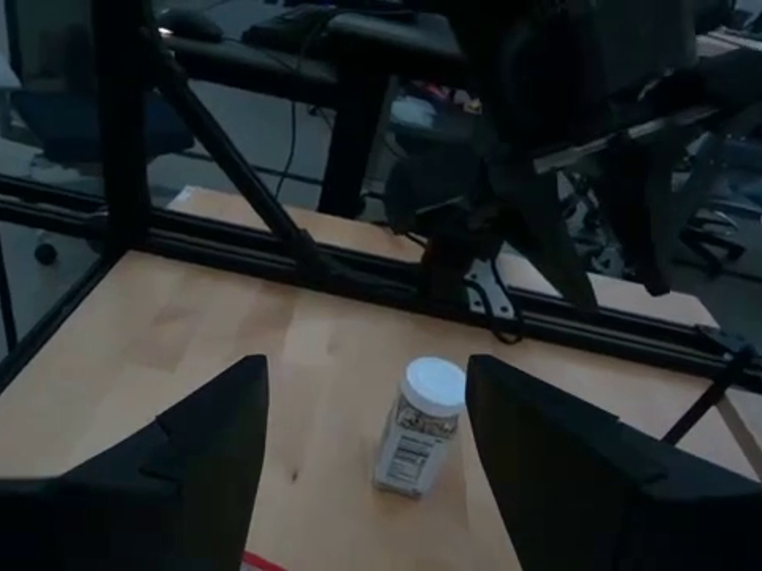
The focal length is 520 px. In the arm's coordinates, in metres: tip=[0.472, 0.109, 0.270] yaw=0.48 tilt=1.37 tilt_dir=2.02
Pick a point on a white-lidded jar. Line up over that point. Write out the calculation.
White-lidded jar: pixel (418, 427)
Going straight down, the gripper lands: below the image
Gap right in the image ~ 0.087 m
Gap up in the image ~ 0.161 m
Image right, in the arm's axes = (cos(yaw), sin(yaw)) = (cos(0.48), sin(0.48)) = (0.887, 0.462)
Image up, in the arm's axes = (-sin(yaw), cos(yaw)) = (-0.462, 0.887)
Move = gap right * image right + gap up * image up = 0.087 * (0.887, 0.462) + 0.161 * (-0.462, 0.887) = (0.003, 0.183) m
New position = tip + move = (0.472, 0.109) + (0.003, 0.183) = (0.475, 0.292) m
Distance to move = sqrt(0.003**2 + 0.183**2) = 0.183 m
Lined up before the move (within 0.02 m)? 0.183 >= 0.02, so no
